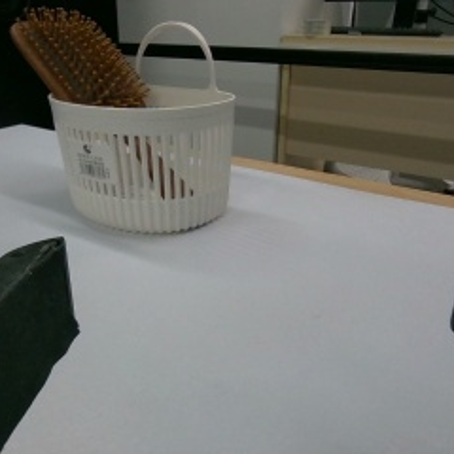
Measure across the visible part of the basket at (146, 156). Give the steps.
Actual size ~ 14.5 cm
Opposite edges: (60, 152), (234, 113)
Size in the image = sqrt((234 - 60)**2 + (152 - 113)**2) = 178 px
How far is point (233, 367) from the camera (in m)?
0.205
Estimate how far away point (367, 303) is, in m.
0.254
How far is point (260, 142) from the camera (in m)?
1.599
